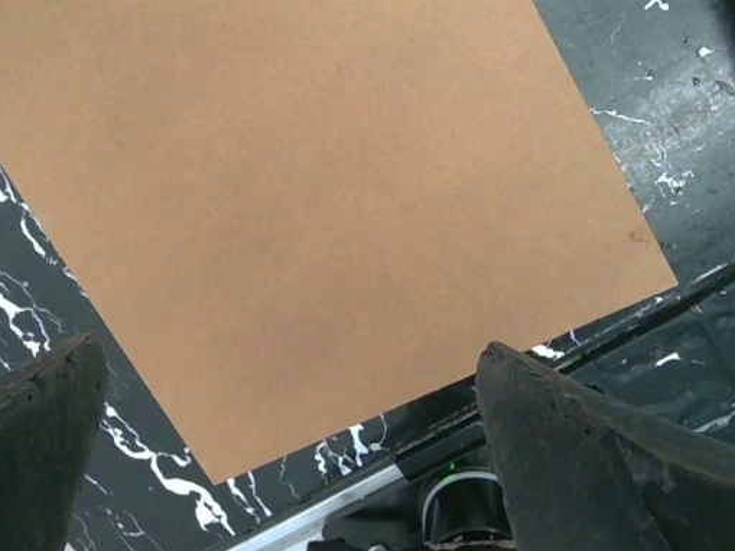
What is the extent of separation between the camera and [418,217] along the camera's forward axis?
345 millimetres

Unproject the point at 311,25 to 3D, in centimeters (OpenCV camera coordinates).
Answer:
(-3.0, -13.0, 32.2)

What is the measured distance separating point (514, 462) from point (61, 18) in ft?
1.125

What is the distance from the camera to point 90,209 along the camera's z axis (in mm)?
366

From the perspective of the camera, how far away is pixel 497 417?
0.137m

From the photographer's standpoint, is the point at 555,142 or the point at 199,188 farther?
the point at 199,188

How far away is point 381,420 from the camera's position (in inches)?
15.17

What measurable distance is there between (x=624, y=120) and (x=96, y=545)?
0.449 metres

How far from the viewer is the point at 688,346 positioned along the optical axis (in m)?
0.352

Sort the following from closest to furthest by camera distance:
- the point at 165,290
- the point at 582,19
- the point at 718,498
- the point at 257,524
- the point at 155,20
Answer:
1. the point at 718,498
2. the point at 582,19
3. the point at 155,20
4. the point at 165,290
5. the point at 257,524

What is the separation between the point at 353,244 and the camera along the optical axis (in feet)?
1.160

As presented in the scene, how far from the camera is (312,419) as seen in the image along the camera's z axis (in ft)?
1.277

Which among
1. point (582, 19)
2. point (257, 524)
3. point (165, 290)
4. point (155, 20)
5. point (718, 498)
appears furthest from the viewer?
point (257, 524)

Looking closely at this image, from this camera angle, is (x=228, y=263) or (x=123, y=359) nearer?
(x=228, y=263)

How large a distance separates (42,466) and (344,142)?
0.258m

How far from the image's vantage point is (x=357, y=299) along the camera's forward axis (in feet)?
1.190

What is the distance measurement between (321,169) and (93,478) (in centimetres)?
27.9

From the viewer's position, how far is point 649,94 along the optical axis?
315mm

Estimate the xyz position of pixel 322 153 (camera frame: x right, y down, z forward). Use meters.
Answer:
(-0.025, -0.067, 0.341)

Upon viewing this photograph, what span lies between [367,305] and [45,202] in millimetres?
209

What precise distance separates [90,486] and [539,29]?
1.346ft

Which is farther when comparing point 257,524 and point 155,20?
point 257,524

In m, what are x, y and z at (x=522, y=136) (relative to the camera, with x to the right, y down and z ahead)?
(0.077, -0.071, 0.326)
